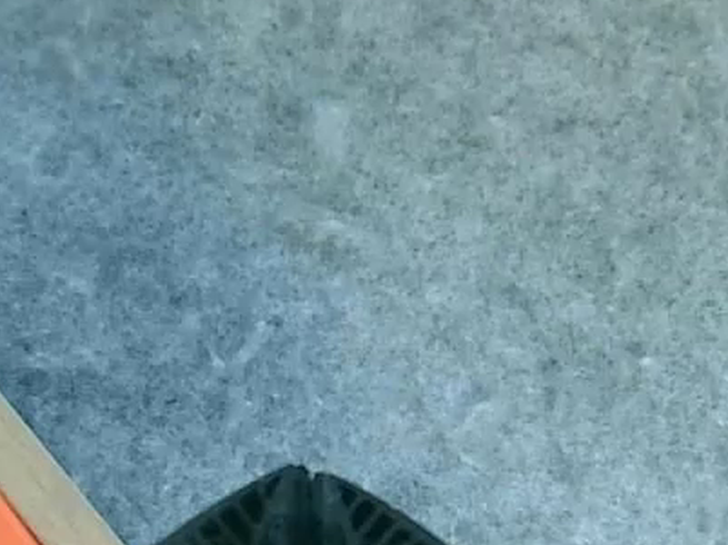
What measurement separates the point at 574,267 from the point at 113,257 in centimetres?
9.9

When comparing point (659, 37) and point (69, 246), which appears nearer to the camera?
point (69, 246)

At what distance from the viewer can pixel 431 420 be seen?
0.553 ft

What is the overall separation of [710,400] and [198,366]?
109mm

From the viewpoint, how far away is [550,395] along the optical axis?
17.2 cm

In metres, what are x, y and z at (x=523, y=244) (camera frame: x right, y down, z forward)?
(0.035, -0.006, 0.180)

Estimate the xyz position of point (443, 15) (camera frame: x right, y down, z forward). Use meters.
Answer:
(0.018, -0.059, 0.193)

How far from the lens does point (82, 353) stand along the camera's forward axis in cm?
16.7

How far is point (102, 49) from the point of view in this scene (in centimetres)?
18.4

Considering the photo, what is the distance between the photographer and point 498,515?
0.16 metres

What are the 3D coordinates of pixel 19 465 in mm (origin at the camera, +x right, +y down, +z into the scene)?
(-65, 37, 153)

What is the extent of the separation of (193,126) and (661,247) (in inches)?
4.18

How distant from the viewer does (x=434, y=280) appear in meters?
0.18

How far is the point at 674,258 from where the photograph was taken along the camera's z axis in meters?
0.18

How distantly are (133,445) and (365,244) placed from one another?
0.210ft

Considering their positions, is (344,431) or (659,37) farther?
(659,37)

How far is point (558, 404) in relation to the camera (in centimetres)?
17.2

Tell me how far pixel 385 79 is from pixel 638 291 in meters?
0.07

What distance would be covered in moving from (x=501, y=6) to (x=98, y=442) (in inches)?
5.19

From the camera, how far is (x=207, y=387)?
0.548 feet
